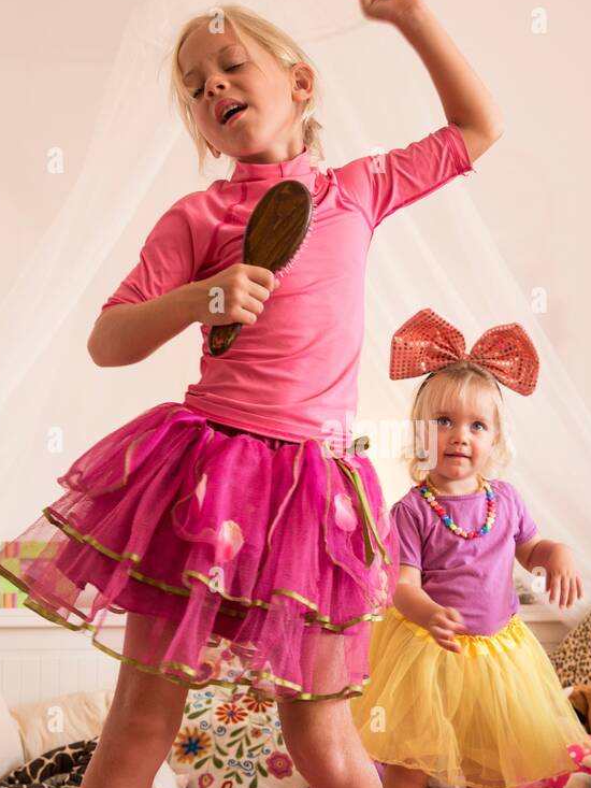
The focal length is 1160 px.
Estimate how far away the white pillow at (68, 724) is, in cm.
265.2
